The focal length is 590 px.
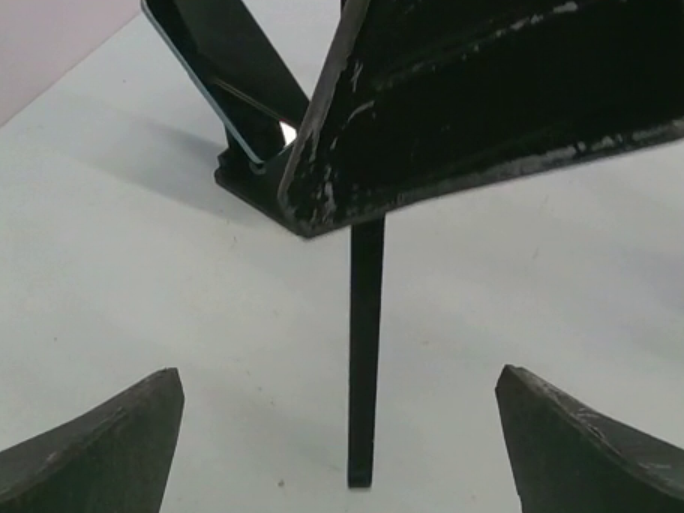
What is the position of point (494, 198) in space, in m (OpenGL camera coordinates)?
(0.134, 0.050, -0.517)

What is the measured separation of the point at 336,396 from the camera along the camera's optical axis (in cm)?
41.7

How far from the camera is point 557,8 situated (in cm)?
10.3

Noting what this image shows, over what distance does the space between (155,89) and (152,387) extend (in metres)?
0.574

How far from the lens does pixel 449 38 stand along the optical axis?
110 mm

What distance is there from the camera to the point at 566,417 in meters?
0.101

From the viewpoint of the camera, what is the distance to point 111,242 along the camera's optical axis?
0.515 metres

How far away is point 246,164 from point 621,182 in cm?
33.7

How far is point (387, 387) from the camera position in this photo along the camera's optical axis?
0.419m

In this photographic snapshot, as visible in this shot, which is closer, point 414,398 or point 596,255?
point 414,398

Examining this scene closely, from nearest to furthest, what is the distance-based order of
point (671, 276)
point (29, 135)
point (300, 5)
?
point (671, 276) < point (29, 135) < point (300, 5)

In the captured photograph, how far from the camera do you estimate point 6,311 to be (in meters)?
0.479

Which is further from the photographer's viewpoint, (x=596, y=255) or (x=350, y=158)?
(x=596, y=255)

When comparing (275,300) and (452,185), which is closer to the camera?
(452,185)

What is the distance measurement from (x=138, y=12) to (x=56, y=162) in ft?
0.823

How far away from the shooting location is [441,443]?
0.392 metres

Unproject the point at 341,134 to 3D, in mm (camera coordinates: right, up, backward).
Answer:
(0, 25, -124)

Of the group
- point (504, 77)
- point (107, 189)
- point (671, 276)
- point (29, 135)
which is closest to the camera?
point (504, 77)

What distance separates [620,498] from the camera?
7.9 centimetres

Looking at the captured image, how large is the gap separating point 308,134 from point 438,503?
0.314 metres

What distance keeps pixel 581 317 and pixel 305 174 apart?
14.71 inches

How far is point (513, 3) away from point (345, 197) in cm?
4.9

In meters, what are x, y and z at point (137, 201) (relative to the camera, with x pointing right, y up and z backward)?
(-0.187, 0.050, -0.543)
